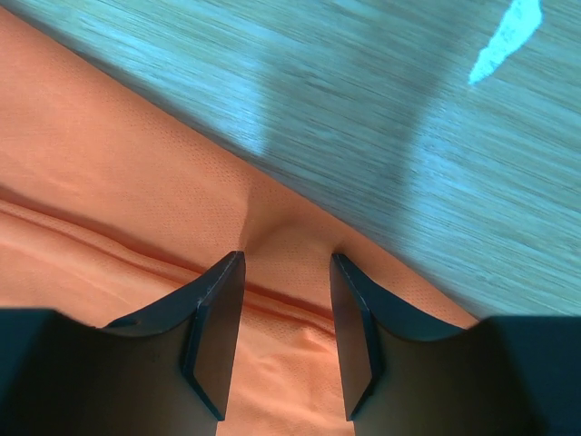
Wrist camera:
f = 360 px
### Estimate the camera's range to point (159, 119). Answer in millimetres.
approx. 133 mm

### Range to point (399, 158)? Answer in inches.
approx. 5.0 in

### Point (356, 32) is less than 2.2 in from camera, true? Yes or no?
no

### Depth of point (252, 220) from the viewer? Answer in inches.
approx. 5.9 in

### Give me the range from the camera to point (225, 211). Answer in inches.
approx. 5.9 in

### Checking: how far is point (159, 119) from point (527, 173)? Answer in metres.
approx. 0.134 m

